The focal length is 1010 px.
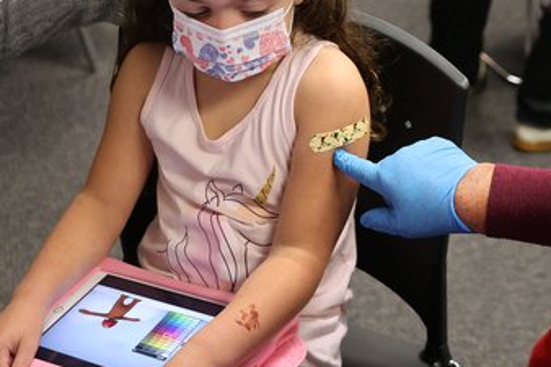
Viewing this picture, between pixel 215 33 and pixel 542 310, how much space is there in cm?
121

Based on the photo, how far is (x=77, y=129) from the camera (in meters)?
2.76

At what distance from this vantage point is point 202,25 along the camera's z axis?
117 cm

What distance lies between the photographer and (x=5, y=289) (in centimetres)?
222

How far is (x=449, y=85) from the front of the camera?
1.19m

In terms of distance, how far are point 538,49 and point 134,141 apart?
146cm

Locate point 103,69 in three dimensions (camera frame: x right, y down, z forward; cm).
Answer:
(-52, -34, 301)

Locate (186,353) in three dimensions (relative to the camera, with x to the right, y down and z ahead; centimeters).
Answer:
(-10, 19, 112)

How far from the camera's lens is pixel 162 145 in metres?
1.30

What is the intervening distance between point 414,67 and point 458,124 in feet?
0.28

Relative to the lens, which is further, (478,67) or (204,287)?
(478,67)

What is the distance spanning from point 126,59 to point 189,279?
30 cm

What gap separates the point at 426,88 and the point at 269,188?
22 centimetres

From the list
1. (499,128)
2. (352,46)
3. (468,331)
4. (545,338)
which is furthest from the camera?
(499,128)

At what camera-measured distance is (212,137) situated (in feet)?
4.18

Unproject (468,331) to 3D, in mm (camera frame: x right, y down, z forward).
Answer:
(389, 300, 2082)

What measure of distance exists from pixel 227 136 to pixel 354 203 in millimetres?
179

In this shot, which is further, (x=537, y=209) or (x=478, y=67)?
(x=478, y=67)

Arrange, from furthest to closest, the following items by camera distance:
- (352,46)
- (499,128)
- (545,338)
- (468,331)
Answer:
1. (499,128)
2. (468,331)
3. (352,46)
4. (545,338)

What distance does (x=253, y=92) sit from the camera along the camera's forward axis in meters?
1.26

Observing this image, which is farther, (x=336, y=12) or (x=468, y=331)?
(x=468, y=331)

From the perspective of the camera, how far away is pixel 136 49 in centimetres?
131

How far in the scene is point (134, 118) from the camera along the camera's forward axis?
132cm
